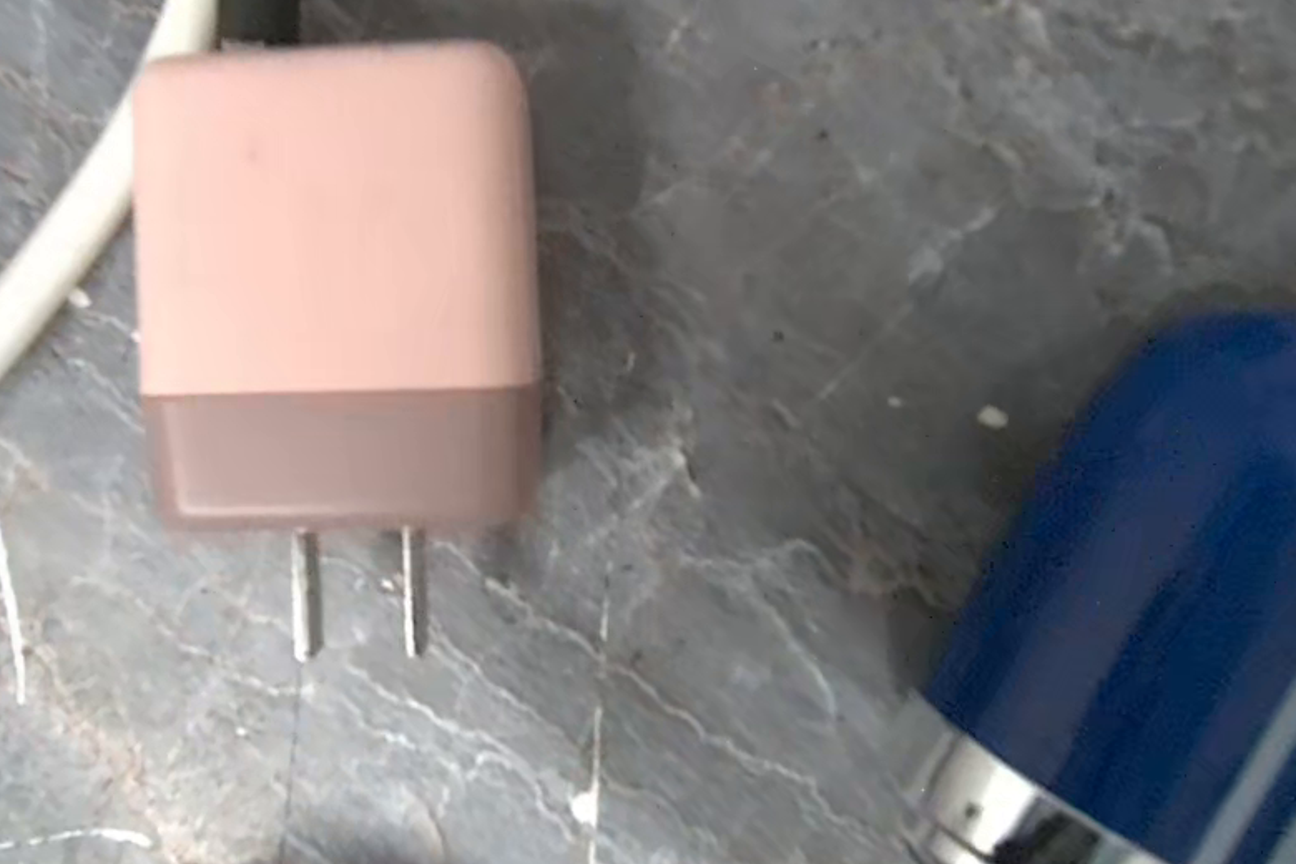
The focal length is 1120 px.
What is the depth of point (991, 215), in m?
0.13
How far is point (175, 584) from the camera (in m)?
0.14
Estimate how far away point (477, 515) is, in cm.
11.7
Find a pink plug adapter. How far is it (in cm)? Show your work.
Location: (328, 166)
Edge pixels: (142, 357), (539, 344)
Size in the image = √((539 − 142)² + (357 − 344)²) = 397 px
Real size ≈ 4.1 cm
Distance from the camera = focal length × real size / size in the image = 1120 × 4.1 / 397 = 11.6 cm
